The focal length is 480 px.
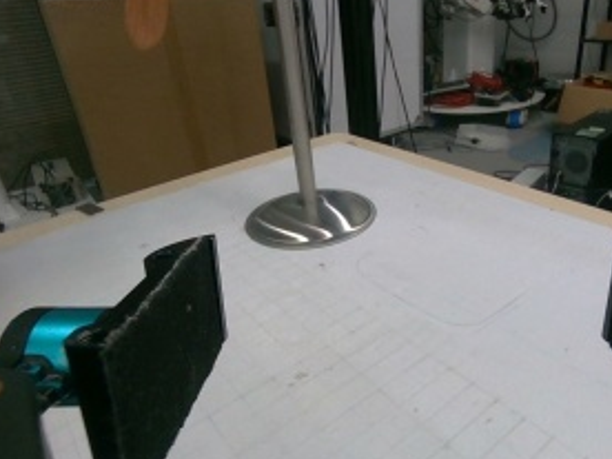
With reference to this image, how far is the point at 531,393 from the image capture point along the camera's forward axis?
28.9 cm

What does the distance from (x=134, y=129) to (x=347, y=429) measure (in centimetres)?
181.2

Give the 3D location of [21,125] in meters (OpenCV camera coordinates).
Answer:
(-1.461, -0.537, 2.686)

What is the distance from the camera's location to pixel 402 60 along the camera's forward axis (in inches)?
98.58

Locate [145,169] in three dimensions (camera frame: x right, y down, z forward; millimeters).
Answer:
(-621, -233, 1977)

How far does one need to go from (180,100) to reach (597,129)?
5.074 feet

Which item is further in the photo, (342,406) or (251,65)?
(251,65)

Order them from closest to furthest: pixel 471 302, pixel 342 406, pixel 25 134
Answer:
1. pixel 342 406
2. pixel 471 302
3. pixel 25 134

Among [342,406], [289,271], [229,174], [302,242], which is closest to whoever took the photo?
[342,406]

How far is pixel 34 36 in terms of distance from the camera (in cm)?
262.3

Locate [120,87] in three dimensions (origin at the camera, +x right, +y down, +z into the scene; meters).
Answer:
(-0.657, -0.509, 1.829)

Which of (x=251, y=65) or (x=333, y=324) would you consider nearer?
(x=333, y=324)

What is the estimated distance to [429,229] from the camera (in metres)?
0.496

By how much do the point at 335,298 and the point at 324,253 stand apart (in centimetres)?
7.7

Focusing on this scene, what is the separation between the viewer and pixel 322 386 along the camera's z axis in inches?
12.68

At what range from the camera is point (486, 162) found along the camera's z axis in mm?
2429

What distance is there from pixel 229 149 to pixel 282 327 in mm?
1805

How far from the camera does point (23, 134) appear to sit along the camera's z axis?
2699 mm

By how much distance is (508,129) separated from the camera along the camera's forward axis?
9.264 feet

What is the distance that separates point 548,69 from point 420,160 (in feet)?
10.426

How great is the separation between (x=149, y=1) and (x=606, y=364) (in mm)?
485

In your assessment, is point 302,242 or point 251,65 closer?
point 302,242

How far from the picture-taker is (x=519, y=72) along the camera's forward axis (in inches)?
122.42
